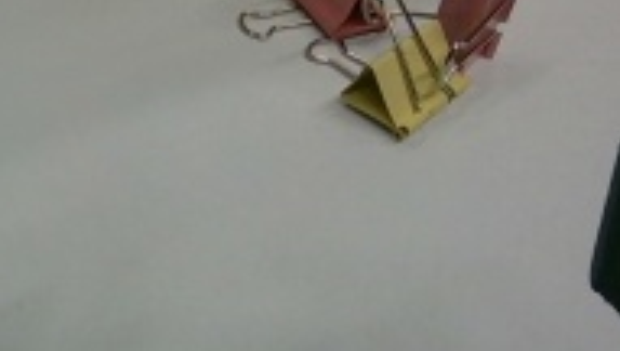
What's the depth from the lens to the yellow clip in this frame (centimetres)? 24.6cm
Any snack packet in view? no
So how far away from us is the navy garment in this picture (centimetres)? navy garment not visible
